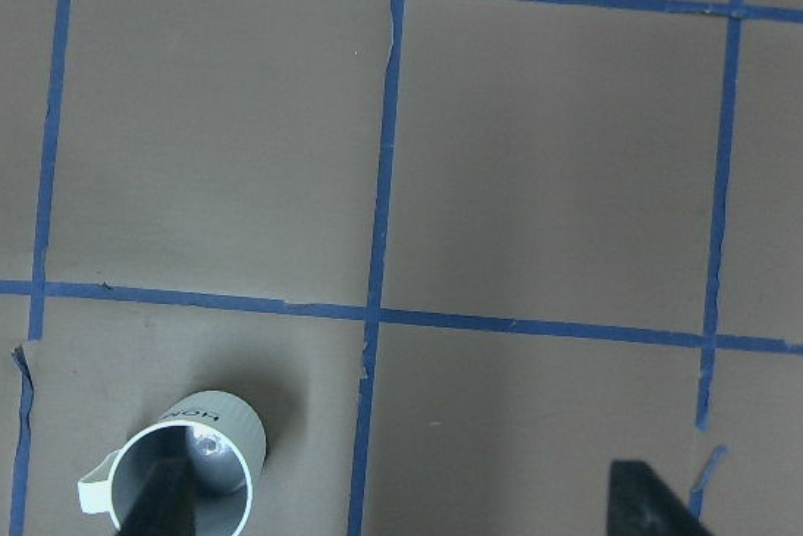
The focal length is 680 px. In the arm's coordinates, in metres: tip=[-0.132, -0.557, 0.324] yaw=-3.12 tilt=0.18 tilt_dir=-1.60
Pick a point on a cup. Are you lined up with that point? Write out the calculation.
Cup: pixel (213, 428)
Going straight down, the gripper lands at: (362, 342)
Gap right in the image ~ -0.089 m
Gap up in the image ~ -0.038 m
Image right, in the arm's axes = (cos(yaw), sin(yaw)) = (cos(-3.12), sin(-3.12)) = (-1.000, -0.022)
Image up, in the arm's axes = (-sin(yaw), cos(yaw)) = (0.022, -1.000)
Move = gap right * image right + gap up * image up = -0.089 * (-1.000, -0.022) + (-0.038) * (0.022, -1.000) = (0.088, 0.040) m
Target = tip + move = (-0.132, -0.557) + (0.088, 0.040) = (-0.044, -0.517) m
Distance to move = sqrt(0.088**2 + 0.040**2) = 0.097 m
Lined up (within 0.02 m)? 0.097 >= 0.02, so no
